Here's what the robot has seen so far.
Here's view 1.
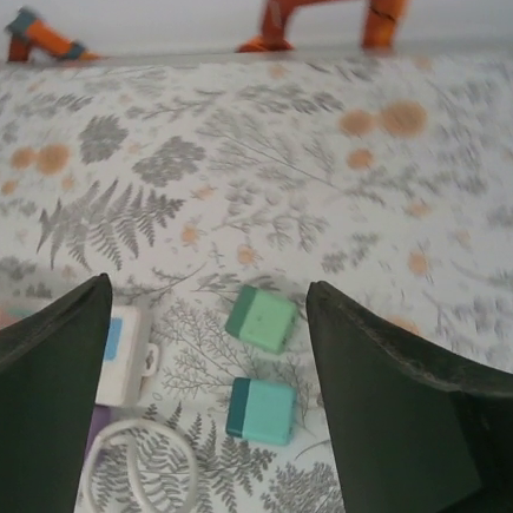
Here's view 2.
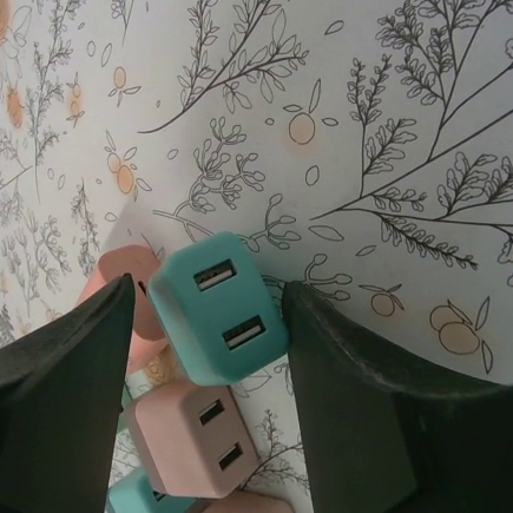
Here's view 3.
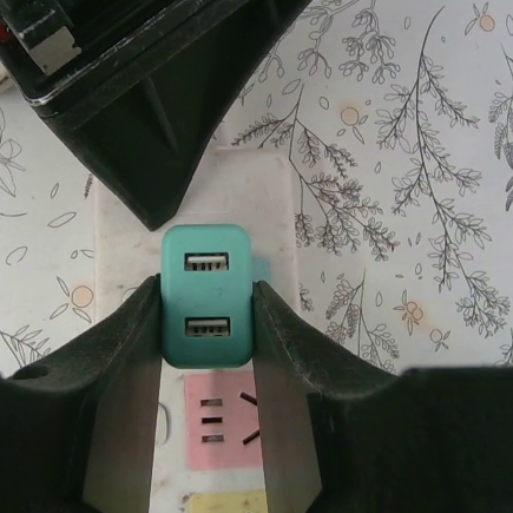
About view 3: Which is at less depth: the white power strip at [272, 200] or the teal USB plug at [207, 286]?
the teal USB plug

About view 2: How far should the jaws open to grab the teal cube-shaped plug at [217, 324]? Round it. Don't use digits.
three centimetres

